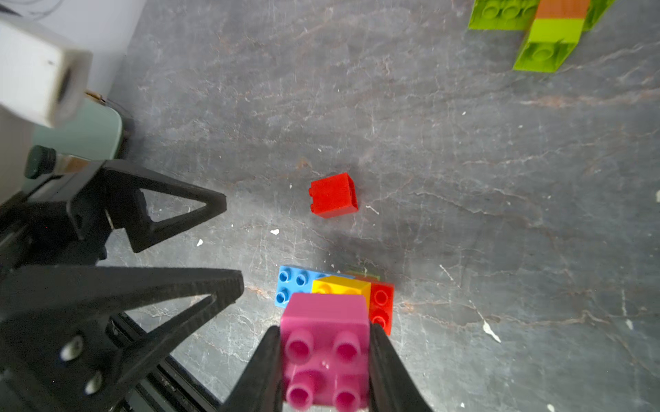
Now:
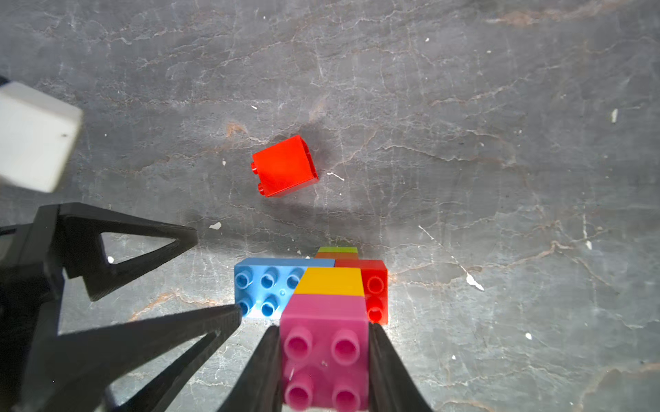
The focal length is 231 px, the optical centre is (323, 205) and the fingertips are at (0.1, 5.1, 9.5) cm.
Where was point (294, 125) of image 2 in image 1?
[346, 166]
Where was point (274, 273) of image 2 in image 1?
[305, 275]
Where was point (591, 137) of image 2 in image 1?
[631, 213]
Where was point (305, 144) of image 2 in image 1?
[350, 180]
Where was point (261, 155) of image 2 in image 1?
[317, 183]
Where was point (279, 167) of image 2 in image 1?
[328, 194]
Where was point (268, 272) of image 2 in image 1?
[302, 273]
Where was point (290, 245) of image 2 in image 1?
[326, 259]
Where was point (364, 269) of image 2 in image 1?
[374, 283]
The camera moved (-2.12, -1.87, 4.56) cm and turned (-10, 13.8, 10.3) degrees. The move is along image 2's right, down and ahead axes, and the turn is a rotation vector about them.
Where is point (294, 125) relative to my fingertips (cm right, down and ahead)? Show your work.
Match in image 1: (346, 166)
Lens distortion: small, but non-square pixels can throw off triangulation
Estimated depth ≈ 19.8 cm
Right of the camera ≈ -2.5 cm
Down from the camera ≈ -6.4 cm
Offset = (right, down, depth) − fingertips = (-2.5, -6.4, 19.8) − (0.1, 5.1, 9.5) = (-2.6, -11.5, 10.3) cm
Between the fingers? no
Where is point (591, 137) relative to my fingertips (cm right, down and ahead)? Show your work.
Match in image 1: (631, 213)
Lens distortion: small
With the camera's turn undone = (631, 213) rotated by (10, -13.8, -10.3) degrees = (512, 135)
Disparity in x = 512 − 591 = -79 px
Pixels from centre = 512 − 323 = 189 px
Depth = (focal length × move right − pixels from centre × move ahead) ÷ disparity = (231 × (-2.12) − 189 × 4.56) ÷ (-79) = (-489.72 − 861.84) ÷ (-79) = -1351.56 ÷ (-79) = 17.1 cm
Right of the camera ≈ 19.9 cm
Down from the camera ≈ -4.7 cm
Offset = (right, down, depth) − fingertips = (19.9, -4.7, 17.1) − (0.1, 5.1, 9.5) = (19.8, -9.8, 7.6) cm
Between the fingers? no
